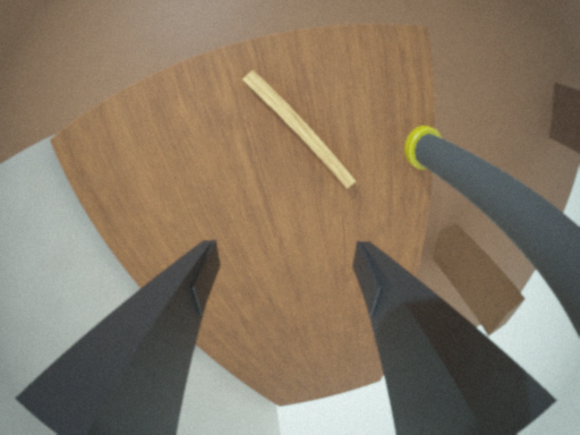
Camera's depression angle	56 deg
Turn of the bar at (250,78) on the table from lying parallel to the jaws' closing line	47 deg
